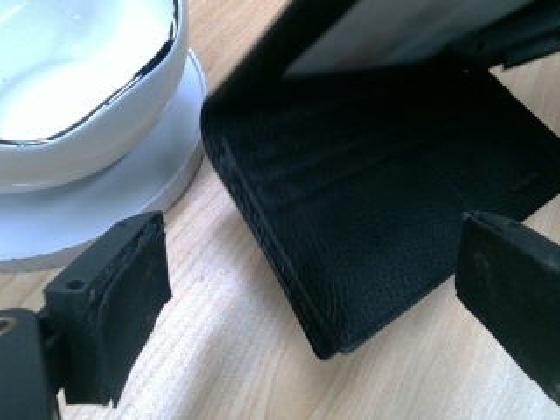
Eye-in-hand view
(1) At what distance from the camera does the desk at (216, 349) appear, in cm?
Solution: 15.8 cm
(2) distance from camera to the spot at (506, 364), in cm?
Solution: 16.5 cm
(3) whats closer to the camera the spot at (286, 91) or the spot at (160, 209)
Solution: the spot at (286, 91)
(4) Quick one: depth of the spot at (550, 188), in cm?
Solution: 18.7 cm
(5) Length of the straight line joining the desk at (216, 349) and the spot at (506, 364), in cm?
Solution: 12.5 cm
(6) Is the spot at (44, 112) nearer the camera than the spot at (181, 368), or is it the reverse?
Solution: the spot at (181, 368)
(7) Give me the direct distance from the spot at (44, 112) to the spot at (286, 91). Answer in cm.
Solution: 12.7 cm
